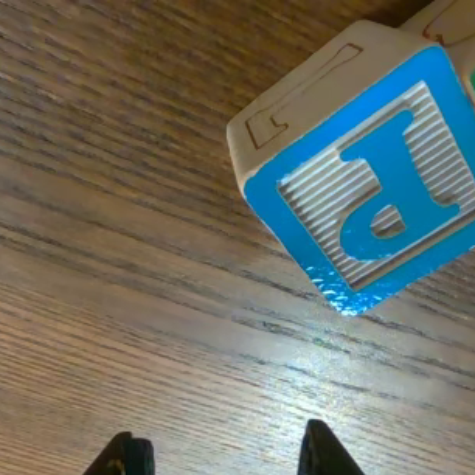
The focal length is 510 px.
Edge to edge, the blue-faced cube at pixel [373, 180] spans 3.0 cm.
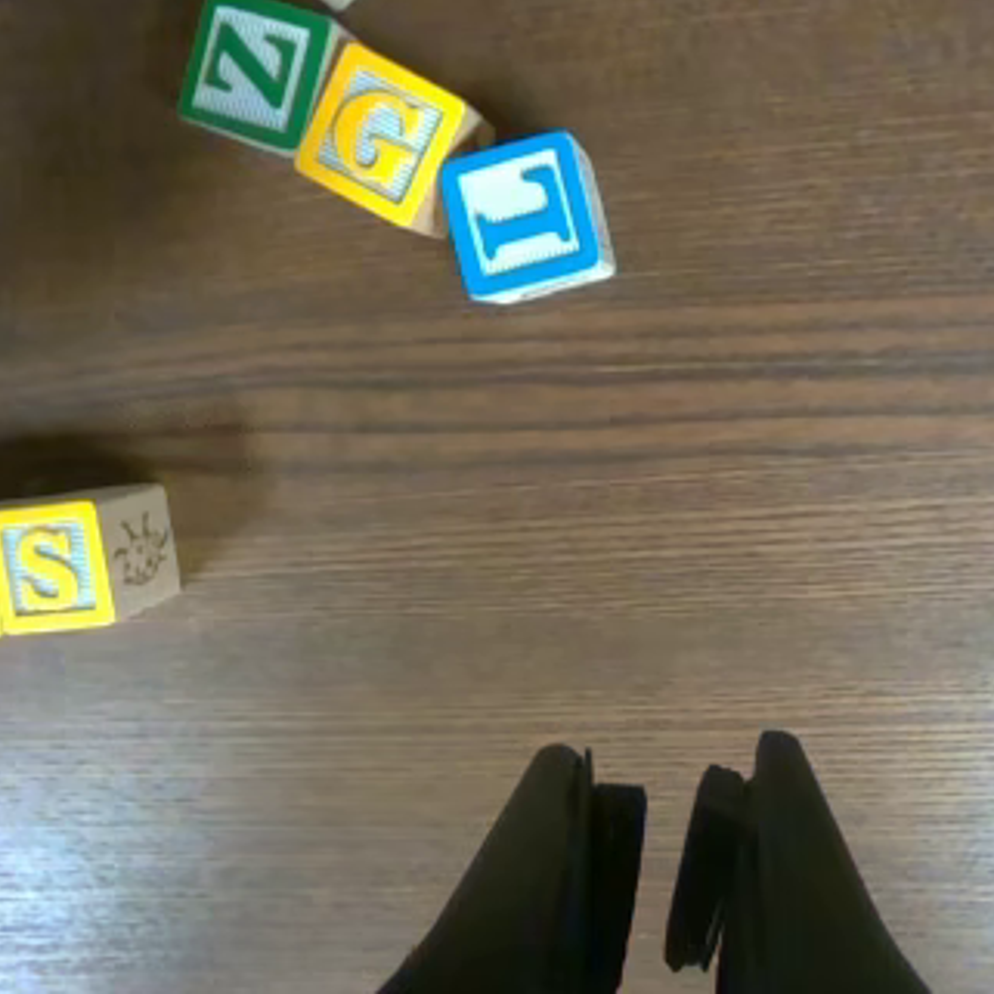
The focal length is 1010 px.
Edge to edge, the green-and-white-faced small wooden cube at pixel [270, 44] spans 3.1 cm.
